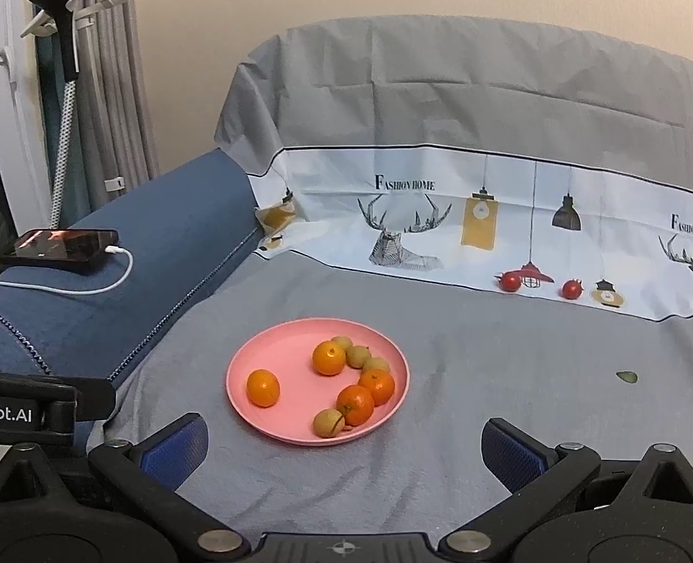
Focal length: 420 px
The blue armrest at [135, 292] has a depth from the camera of 18 inches.
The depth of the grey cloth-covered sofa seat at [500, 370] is 19 inches.
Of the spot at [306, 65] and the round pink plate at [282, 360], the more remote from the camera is the spot at [306, 65].
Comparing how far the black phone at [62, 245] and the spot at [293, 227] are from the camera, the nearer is the black phone at [62, 245].
